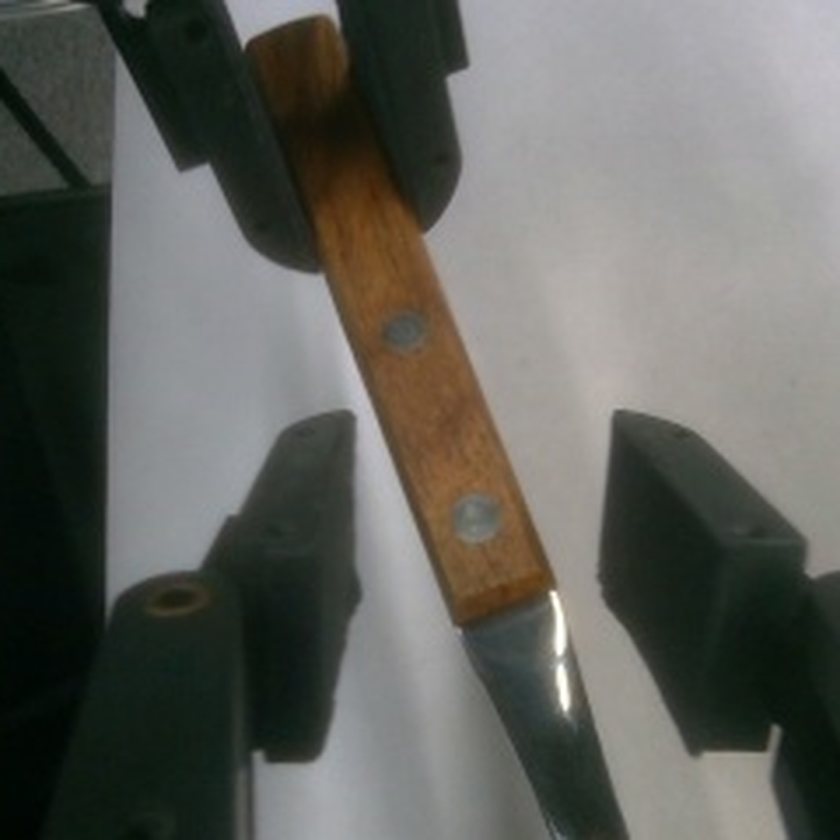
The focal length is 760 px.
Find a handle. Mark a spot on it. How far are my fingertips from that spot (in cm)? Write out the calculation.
Where the fingertips would meet: at (472, 464), depth ≈ 11.2 cm
Handle: at (467, 502), depth ≈ 9.2 cm
Ahead = object depth − fingertip depth = 9.2 − 11.2 = -2.0 cm
Right of the fingertips ≈ -0.2 cm
Down from the fingertips ≈ 0.3 cm
Total distance = √(ahead² + right² + down²) = √((-2.0)² + (-0.2)² + 0.3²) = 2.0 cm
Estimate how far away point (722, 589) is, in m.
0.07
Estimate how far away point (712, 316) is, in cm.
16.6
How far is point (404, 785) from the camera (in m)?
0.13
